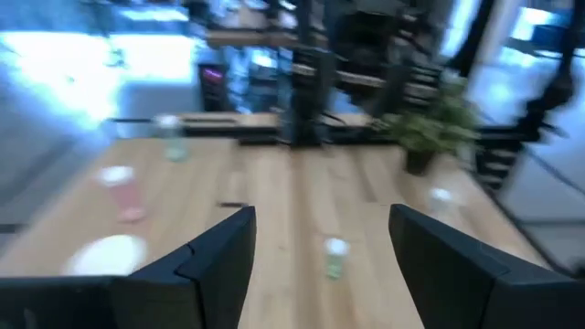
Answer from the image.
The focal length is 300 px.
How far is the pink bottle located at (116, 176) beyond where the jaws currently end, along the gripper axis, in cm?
18.4 centimeters
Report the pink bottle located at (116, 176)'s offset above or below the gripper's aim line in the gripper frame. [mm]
down by 57 millimeters
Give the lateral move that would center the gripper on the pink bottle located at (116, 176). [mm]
left by 195 millimeters
